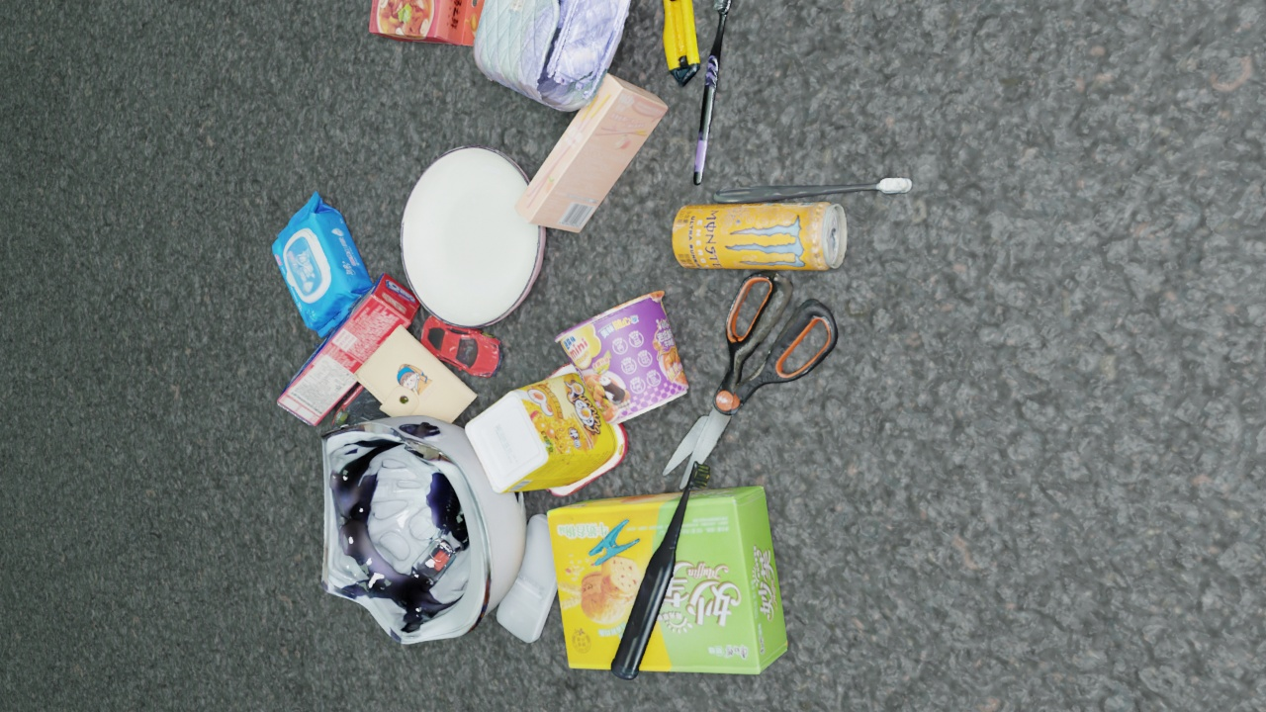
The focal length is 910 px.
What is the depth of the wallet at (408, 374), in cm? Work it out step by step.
Edge pixels: (375, 350), (453, 422)
True size parallel to the image plane ≈ 11.6 cm
Apparent size = sqrt((453 - 375)^2 + (422 - 350)^2) = 106 px
Distance from the camera = focal length * true size / apparent size = 910 * 11.6 / 106 = 99.6 cm
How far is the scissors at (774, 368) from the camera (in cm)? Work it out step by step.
Edge pixels: (789, 282), (679, 486)
True size parallel to the image plane ≈ 21.3 cm
Apparent size = sqrt((789 - 679)^2 + (486 - 282)^2) = 232 px
Distance from the camera = focal length * true size / apparent size = 910 * 21.3 / 232 = 83.5 cm
